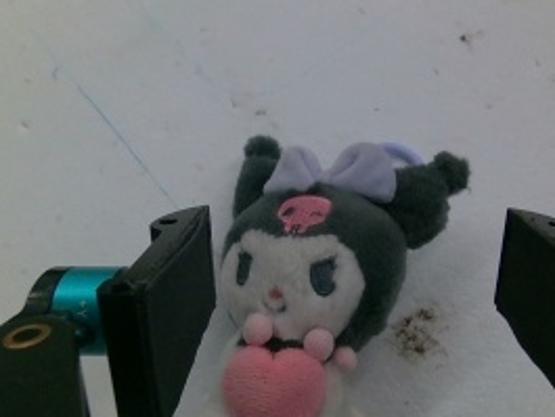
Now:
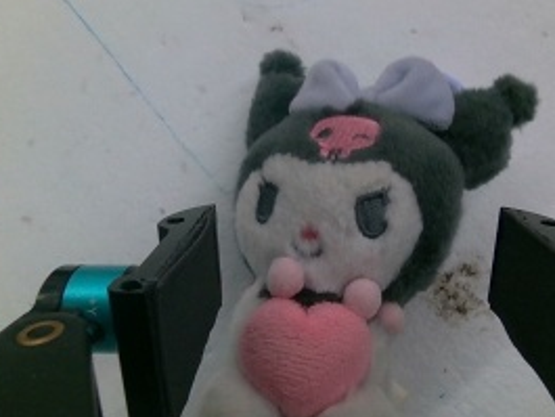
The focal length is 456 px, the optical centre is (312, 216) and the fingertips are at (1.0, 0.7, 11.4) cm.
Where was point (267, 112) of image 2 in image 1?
[248, 190]
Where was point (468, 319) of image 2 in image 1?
[425, 358]
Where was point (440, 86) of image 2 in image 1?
[384, 167]
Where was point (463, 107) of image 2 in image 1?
[405, 182]
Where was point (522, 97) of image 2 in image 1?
[455, 170]
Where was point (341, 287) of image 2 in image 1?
[301, 336]
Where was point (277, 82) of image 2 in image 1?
[257, 164]
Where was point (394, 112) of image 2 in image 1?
[345, 190]
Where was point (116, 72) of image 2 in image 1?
[128, 156]
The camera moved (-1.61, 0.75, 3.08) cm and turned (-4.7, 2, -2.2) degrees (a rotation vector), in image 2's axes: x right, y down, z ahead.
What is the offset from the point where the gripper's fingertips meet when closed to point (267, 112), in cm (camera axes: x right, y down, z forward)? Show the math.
In image 1: (248, 190)
Lens distortion: small
Corrected for the turn = (248, 190) rotated by (4.7, -2, 2.2) degrees = (233, 149)
Parallax in y = 149 - 112 = 37 px
Pixels from centre = 149 - 216 = -67 px
Depth = (focal length × move down - pixels from centre × move ahead) / parallax = (456 × 0.75 - (-67) × 3.08) / 37 = (342 - (-206.36)) / 37 = 548.36 / 37 = 14.8 cm
Right of the camera = (x - centre x) × depth / focal length = (267 - 312) × 14.8 / 456 = -1.5 cm
Down from the camera = (y - centre y) × depth / focal length = (112 - 216) × 14.8 / 456 = -3.4 cm
From the fingertips = (right, down, depth) - fingertips = (-1.5, -3.4, 14.8) - (1.0, 0.7, 11.4) = (-2.5, -4.1, 3.4) cm
Is that point where the fingertips would close? no
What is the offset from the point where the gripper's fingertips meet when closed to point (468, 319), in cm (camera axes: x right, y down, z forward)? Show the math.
In image 1: (425, 358)
Lens distortion: small
Corrected for the turn = (425, 358) rotated by (4.7, -2, 2.2) degrees = (401, 321)
Parallax in x = 401 - 468 = -67 px
Pixels from centre = 401 - 312 = 89 px
Depth = (focal length × move right - pixels from centre × move ahead) / parallax = (456 × (-1.61) - 89 × 3.08) / (-67) = (-734.16 - 274.12) / (-67) = -1008.28 / (-67) = 15.0 cm
Right of the camera = (x - centre x) × depth / focal length = (468 - 312) × 15.0 / 456 = 5.1 cm
Down from the camera = (y - centre y) × depth / focal length = (319 - 216) × 15.0 / 456 = 3.4 cm
From the fingertips = (right, down, depth) - fingertips = (5.1, 3.4, 15.0) - (1.0, 0.7, 11.4) = (4.1, 2.7, 3.6) cm
Is that point where the fingertips would close? no
